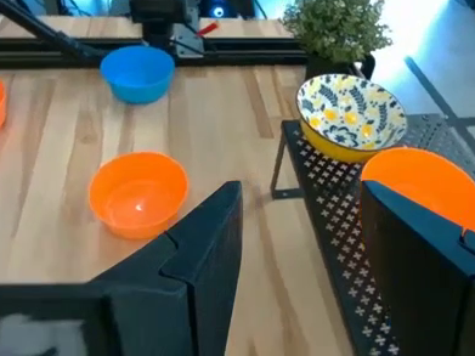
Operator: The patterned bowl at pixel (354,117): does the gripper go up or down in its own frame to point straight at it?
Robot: Move down.
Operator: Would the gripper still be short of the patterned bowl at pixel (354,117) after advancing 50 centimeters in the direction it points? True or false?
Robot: false
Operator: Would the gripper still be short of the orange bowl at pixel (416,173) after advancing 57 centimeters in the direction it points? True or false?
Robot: false
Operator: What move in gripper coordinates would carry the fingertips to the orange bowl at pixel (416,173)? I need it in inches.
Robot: Shift 5.4 inches to the right, 4.9 inches down and 10.7 inches forward.
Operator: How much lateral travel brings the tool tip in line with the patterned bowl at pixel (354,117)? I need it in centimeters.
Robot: Maybe 8.5 centimeters to the right.
